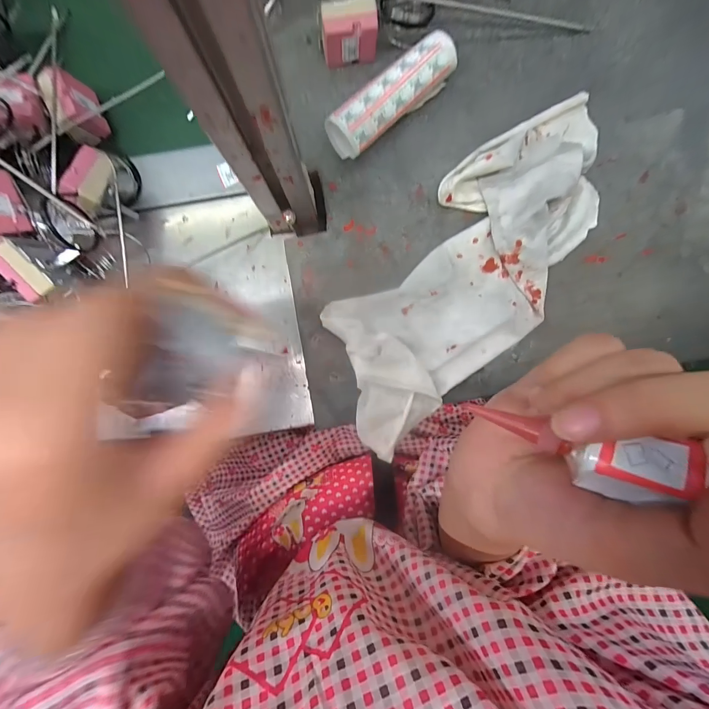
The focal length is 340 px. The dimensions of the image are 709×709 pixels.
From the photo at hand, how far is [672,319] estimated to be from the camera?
307 mm

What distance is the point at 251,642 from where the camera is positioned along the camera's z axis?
7.46 inches

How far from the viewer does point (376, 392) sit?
0.912 feet

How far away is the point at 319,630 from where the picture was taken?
188 millimetres

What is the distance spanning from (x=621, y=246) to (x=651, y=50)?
0.168 metres

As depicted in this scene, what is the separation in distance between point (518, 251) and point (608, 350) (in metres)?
0.194

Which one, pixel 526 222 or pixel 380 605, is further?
pixel 526 222

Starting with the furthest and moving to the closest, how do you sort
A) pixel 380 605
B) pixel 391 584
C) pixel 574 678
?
pixel 391 584, pixel 380 605, pixel 574 678

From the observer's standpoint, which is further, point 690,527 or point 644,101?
point 644,101

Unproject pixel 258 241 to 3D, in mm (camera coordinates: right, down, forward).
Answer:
(-89, -104, 311)

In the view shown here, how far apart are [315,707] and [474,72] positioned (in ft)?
1.476

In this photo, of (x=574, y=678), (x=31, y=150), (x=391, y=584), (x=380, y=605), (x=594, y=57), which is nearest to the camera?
(x=574, y=678)

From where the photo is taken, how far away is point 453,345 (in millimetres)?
292

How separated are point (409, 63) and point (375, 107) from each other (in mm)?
43

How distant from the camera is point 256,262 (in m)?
0.311

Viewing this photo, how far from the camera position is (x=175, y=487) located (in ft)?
0.410

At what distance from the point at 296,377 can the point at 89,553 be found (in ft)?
0.667

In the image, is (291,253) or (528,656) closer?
(528,656)

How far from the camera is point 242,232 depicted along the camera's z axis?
0.309 metres

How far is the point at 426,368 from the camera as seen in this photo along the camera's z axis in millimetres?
291

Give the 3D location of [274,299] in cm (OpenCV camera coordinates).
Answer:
(-7.4, -5.0, 31.0)

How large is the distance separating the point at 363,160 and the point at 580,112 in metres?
0.194

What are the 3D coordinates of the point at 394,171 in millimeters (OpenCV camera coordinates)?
(35, -161, 298)
